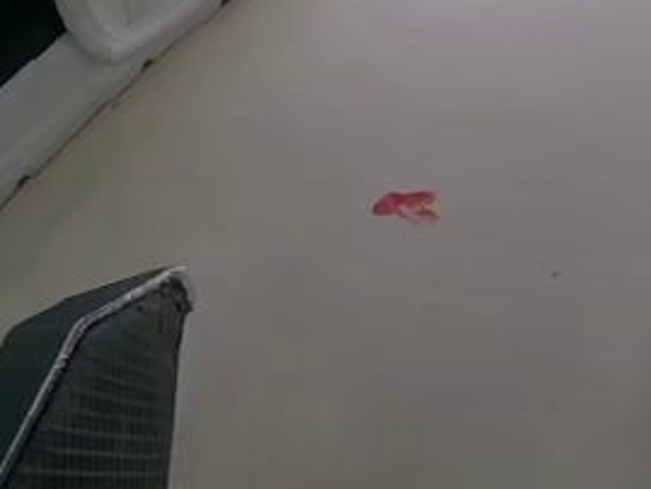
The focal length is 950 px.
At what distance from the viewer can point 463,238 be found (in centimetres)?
18.7

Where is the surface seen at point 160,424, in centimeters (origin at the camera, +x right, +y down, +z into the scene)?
(-1.6, 1.8, 9.5)

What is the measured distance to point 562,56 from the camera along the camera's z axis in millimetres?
227

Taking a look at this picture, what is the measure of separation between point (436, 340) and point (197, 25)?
0.442ft

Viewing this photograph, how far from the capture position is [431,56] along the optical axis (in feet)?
0.779

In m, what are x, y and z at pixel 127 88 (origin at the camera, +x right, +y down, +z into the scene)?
(-0.051, -0.040, 0.248)

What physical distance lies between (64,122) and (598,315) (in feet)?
0.438

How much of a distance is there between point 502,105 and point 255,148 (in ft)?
0.191

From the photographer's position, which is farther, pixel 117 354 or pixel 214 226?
pixel 214 226

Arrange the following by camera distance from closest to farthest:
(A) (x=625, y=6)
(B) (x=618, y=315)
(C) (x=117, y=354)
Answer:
(C) (x=117, y=354)
(B) (x=618, y=315)
(A) (x=625, y=6)

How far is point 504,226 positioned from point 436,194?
0.058 ft

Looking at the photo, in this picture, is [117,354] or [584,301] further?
[584,301]

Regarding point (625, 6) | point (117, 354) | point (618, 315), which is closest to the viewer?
point (117, 354)

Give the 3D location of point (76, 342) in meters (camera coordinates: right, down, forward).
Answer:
(-0.020, 0.008, 0.078)

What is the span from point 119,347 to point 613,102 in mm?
156

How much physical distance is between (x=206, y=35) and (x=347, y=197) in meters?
0.083

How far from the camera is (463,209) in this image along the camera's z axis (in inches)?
7.59

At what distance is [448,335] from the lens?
0.169 metres

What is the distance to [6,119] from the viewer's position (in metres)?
0.216

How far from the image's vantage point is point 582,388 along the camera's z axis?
0.153 metres

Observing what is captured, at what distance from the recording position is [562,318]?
0.167m

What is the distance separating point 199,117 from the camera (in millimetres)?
234
